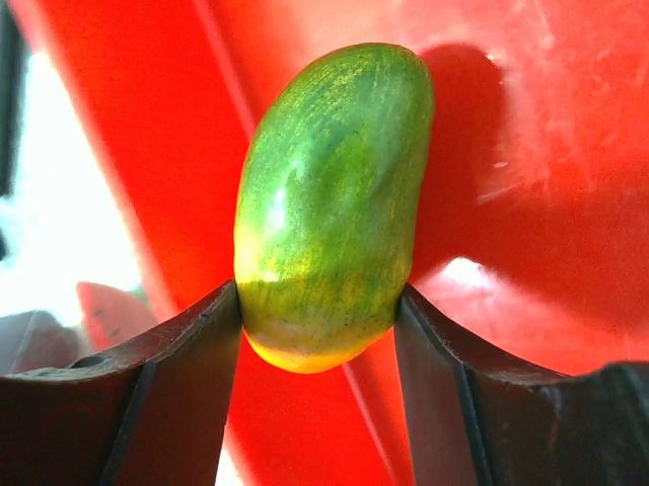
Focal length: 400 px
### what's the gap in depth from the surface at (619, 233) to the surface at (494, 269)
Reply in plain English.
2.8 cm farther.

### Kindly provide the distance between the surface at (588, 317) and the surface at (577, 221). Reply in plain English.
I get 3.6 cm.

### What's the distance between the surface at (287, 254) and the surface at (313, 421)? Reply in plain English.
Somewhere around 12.0 cm.

